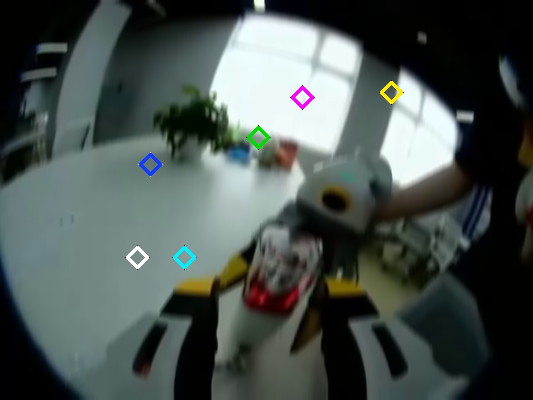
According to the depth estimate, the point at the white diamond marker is 21.6 centimetres from the camera.
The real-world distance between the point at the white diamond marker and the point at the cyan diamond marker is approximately 8.4 centimetres.
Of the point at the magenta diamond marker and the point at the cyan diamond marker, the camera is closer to the point at the cyan diamond marker.
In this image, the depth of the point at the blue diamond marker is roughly 58.1 centimetres.
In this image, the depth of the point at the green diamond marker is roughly 215.0 centimetres.
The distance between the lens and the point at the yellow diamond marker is 174.9 centimetres.
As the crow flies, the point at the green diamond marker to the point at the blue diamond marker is 172.2 centimetres.
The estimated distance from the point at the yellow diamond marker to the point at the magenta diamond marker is 137.2 centimetres.
